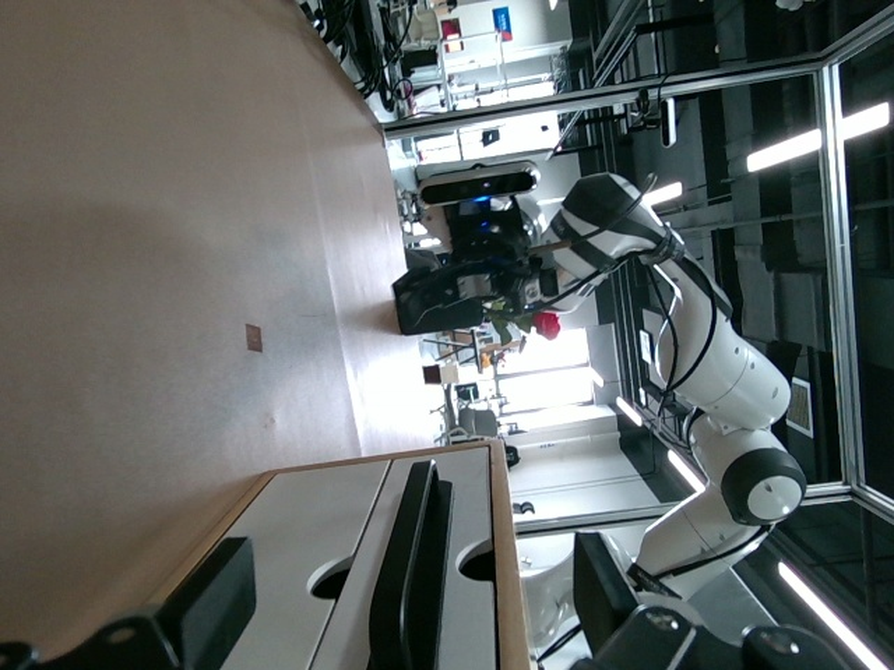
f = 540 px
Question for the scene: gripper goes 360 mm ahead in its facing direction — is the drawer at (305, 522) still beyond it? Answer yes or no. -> no
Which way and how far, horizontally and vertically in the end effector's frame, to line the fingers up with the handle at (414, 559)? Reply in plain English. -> To center the handle at (414, 559) on the tool axis, the gripper moves 0.7 cm left and 4.4 cm down.
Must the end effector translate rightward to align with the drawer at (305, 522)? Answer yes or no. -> no
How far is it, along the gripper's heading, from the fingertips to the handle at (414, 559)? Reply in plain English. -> In the gripper's forward direction, the gap from the tips to the handle at (414, 559) measures 7.9 cm.
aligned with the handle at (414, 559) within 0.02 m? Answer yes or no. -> no
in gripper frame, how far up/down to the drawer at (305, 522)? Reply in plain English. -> The up/down offset of the drawer at (305, 522) from the tool axis, in the gripper frame, is 7.5 cm down.
